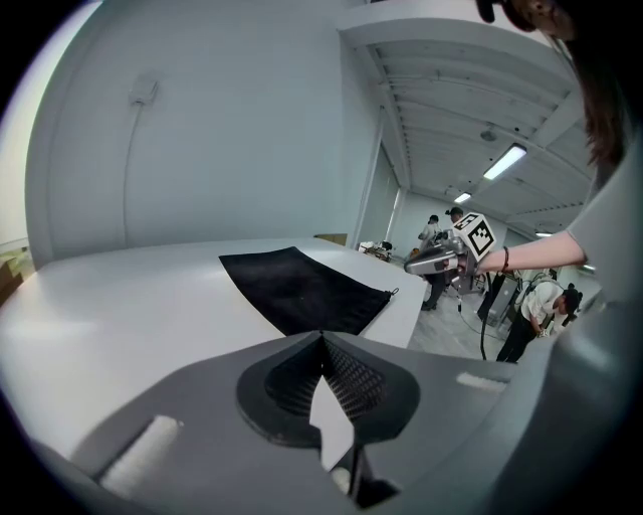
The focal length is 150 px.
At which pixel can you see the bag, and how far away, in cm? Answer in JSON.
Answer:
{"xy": [302, 293], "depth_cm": 28.3}

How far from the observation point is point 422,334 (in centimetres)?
161.4

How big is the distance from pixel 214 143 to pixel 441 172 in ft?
14.874

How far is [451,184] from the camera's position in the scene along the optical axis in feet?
10.616

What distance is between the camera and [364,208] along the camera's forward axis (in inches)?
70.86

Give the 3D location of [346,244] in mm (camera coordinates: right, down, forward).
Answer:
(304, -118, 1785)

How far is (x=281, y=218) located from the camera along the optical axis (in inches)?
33.88

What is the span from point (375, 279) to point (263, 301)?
0.327 meters

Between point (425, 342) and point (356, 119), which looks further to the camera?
point (425, 342)

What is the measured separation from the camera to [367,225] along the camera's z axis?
2.808 m

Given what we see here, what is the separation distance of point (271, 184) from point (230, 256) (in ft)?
1.691

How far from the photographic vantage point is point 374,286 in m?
0.386

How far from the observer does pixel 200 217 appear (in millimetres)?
497

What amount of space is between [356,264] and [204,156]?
0.709 metres

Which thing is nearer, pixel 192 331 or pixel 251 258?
pixel 192 331

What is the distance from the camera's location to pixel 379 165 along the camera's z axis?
7.870ft

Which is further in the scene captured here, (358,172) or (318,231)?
(358,172)

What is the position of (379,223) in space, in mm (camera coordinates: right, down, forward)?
(1429, -757, 3504)
